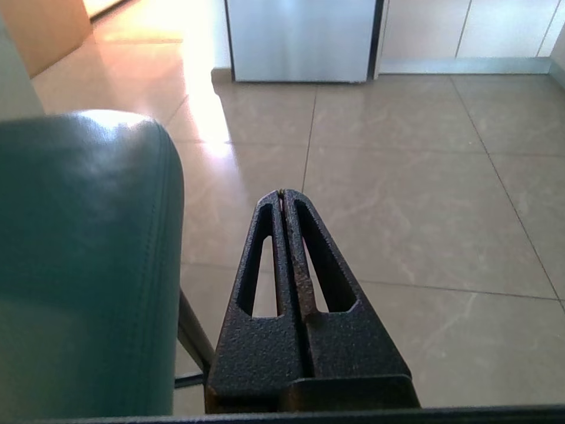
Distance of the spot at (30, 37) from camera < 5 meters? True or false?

True.

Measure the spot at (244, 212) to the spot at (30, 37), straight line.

1.79 meters.

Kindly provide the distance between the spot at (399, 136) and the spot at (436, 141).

0.12 meters.

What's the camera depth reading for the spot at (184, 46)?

2.23 meters.

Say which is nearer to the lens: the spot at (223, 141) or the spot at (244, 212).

The spot at (244, 212).

